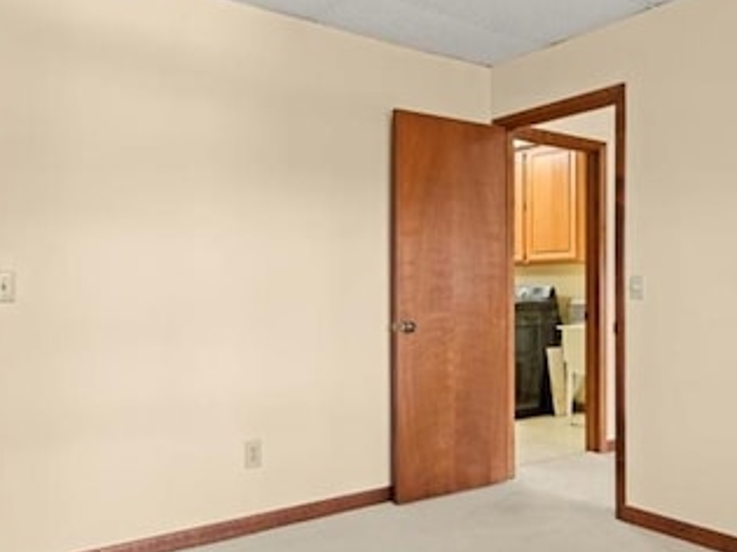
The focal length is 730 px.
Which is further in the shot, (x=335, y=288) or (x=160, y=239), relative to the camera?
(x=335, y=288)

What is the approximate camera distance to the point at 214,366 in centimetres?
307

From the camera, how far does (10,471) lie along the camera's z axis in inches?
102

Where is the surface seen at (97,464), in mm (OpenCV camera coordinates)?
(-1029, 716, 2772)

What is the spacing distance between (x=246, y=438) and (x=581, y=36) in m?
2.45

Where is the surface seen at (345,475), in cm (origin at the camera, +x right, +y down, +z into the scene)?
(-11, 96, 347)

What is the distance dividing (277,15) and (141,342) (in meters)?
1.56

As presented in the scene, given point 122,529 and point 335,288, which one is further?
point 335,288

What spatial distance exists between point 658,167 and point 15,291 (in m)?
2.63

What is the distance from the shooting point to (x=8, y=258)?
2.59 m

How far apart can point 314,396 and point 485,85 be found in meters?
1.97

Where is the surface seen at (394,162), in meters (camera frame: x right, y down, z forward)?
(0.13, -0.56, 3.62)

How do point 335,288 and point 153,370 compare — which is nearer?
point 153,370

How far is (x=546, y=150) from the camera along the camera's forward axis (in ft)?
19.1

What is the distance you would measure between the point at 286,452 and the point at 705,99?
2.34 m

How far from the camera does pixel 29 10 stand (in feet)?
8.73

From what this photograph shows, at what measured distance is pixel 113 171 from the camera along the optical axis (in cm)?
282

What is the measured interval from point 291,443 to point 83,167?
147 centimetres

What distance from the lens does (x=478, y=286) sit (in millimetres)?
3906

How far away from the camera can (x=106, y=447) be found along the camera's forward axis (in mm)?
2796

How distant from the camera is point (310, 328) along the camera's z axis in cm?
337
